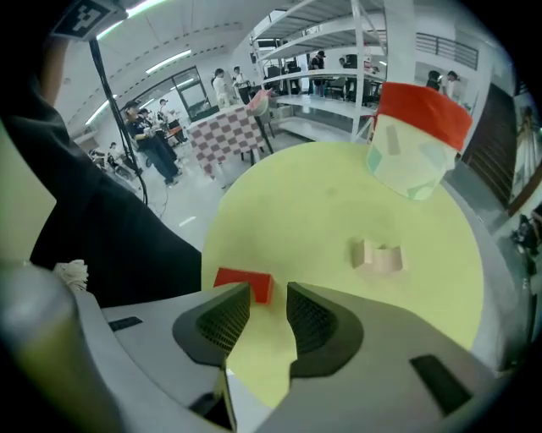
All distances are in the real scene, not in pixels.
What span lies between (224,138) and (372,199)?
1261 millimetres

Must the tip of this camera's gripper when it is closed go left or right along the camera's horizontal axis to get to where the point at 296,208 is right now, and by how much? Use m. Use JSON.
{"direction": "right", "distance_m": 0.055}

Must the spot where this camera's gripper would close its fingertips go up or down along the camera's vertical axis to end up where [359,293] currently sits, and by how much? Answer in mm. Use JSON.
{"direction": "down", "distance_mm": 39}

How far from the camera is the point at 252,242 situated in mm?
192

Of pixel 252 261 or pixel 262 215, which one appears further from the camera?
pixel 262 215

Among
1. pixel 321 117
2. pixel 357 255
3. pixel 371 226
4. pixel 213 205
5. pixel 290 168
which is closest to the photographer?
pixel 357 255

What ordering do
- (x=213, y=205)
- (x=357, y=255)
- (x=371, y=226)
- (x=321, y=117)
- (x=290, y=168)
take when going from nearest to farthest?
1. (x=357, y=255)
2. (x=371, y=226)
3. (x=290, y=168)
4. (x=213, y=205)
5. (x=321, y=117)

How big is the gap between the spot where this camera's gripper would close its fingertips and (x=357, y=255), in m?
0.127

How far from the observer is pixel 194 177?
6.096 ft

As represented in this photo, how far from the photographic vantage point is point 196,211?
1390 mm

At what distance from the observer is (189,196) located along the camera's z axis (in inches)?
62.57

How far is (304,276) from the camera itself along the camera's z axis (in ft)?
0.502

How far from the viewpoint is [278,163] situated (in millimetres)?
295

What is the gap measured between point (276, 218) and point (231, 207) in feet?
0.294

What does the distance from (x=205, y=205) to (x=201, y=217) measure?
0.597ft

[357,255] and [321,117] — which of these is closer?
[357,255]

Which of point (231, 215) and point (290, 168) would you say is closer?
point (231, 215)

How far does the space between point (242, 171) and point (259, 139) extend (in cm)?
56.8

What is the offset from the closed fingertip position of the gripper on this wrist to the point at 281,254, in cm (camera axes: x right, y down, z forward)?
(2.5, -0.4, 6.9)

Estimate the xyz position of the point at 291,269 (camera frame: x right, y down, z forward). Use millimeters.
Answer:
(31, 67, 161)

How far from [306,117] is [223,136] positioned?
84.84 inches

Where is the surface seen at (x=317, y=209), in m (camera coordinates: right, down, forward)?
(0.082, -0.017, 0.207)

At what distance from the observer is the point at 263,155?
1757 millimetres

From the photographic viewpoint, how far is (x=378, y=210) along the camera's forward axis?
18.4cm

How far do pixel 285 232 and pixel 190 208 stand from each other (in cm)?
160.5

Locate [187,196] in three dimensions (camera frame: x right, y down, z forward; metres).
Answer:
(-1.132, -0.317, 1.596)

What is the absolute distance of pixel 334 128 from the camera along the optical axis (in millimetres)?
1629
